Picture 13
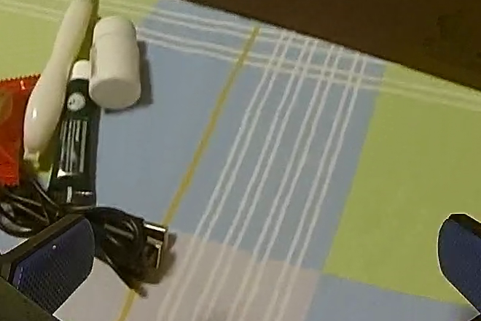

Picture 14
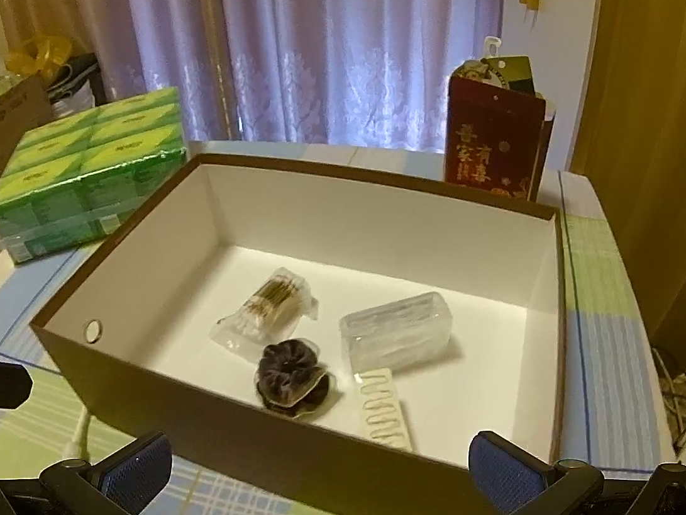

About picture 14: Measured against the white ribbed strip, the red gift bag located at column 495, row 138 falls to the right in the image.
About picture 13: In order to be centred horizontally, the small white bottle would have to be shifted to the right.
